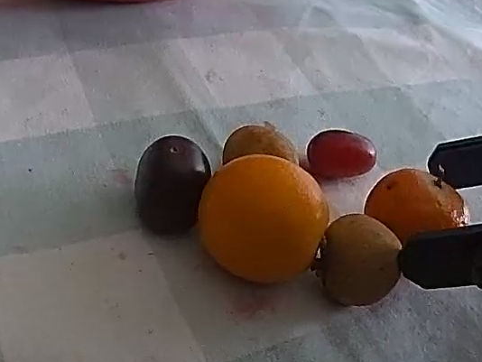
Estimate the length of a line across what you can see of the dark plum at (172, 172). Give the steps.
Actual span ≈ 3.3 cm
Edge pixels: (154, 234), (183, 137)
Apparent span = √((183 − 154)² + (234 − 137)²) = 101 px
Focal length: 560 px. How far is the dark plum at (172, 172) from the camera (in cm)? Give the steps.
Depth = focal length × actual span ÷ apparent span = 560 × 3.3 ÷ 101 = 18.3 cm
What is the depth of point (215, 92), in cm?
24.4
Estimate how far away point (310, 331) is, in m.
0.169
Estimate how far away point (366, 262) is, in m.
0.166
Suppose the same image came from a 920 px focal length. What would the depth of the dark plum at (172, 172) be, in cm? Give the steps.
Depth = focal length × actual span ÷ apparent span = 920 × 3.3 ÷ 101 = 30.1 cm
